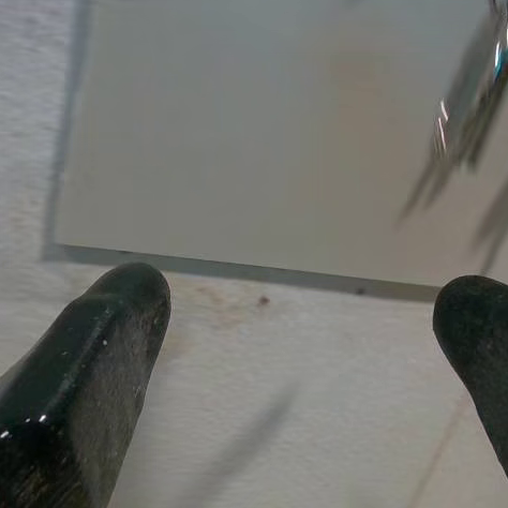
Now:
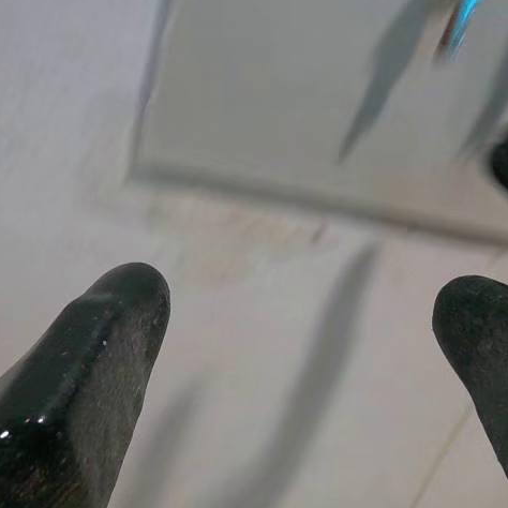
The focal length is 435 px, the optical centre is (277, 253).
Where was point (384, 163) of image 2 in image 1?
[330, 224]
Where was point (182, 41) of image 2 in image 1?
[98, 107]
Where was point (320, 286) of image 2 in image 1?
[269, 352]
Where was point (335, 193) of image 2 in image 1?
[280, 257]
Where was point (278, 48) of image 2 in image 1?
[207, 112]
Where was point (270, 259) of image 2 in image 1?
[212, 329]
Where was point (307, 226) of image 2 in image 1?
[251, 292]
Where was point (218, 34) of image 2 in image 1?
[139, 99]
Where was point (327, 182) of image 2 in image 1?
[270, 247]
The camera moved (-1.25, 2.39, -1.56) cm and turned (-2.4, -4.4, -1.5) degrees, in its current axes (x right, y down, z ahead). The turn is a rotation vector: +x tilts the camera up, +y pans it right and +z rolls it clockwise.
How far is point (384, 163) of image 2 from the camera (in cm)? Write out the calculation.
Match in image 1: (330, 224)
Lens distortion: small
Corrected for the turn = (330, 224) rotated by (2.4, 4.4, 1.5) degrees = (366, 207)
Disparity in y = 207 − 163 = 44 px
Pixels from centre = 207 − 253 = -46 px
Depth = (focal length × move down − pixels from centre × move ahead) / disparity = (435 × 2.39 − (-46) × (-1.56)) / 44 = (1039.65 − 71.76) / 44 = 967.89 / 44 = 22.0 cm
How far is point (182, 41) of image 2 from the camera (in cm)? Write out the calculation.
Match in image 1: (98, 107)
Lens distortion: small
Corrected for the turn = (98, 107) rotated by (2.4, 4.4, 1.5) degrees = (138, 87)
Disparity in y = 87 − 41 = 46 px
Pixels from centre = 87 − 253 = -166 px
Depth = (focal length × move down − pixels from centre × move ahead) / disparity = (435 × 2.39 − (-166) × (-1.56)) / 46 = (1039.65 − 258.96) / 46 = 780.69 / 46 = 17.0 cm
